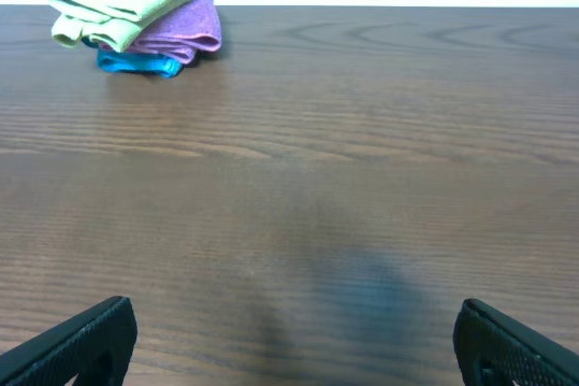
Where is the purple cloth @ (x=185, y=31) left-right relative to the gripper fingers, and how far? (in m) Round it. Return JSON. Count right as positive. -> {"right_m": -0.12}
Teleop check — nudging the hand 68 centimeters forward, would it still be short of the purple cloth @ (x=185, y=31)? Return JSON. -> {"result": false}
